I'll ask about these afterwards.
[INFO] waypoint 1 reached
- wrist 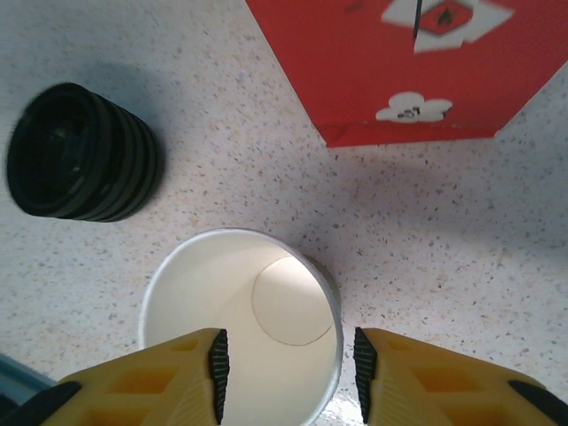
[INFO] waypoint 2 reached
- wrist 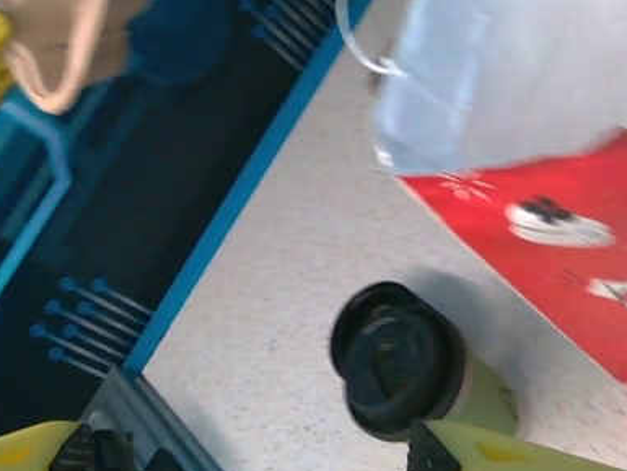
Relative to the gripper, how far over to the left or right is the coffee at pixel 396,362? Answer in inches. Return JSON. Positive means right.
{"right_in": 4}
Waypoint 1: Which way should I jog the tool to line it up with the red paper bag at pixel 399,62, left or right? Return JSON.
{"estimate": "right"}
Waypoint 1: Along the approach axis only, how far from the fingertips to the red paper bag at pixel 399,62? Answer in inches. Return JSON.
{"estimate_in": 3}
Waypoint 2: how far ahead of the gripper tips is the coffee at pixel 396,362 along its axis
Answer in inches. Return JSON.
{"estimate_in": 10}
